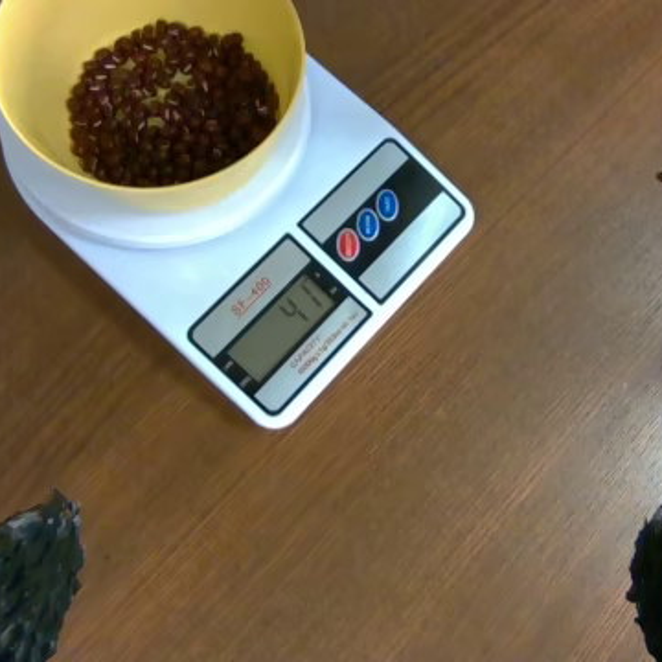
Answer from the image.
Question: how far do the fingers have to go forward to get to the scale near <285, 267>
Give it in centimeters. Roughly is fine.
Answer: 20 cm

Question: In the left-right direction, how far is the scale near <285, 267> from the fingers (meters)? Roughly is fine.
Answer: 0.04 m left

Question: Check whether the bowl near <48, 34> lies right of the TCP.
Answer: no

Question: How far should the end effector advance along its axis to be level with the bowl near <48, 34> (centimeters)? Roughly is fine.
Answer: 20 cm

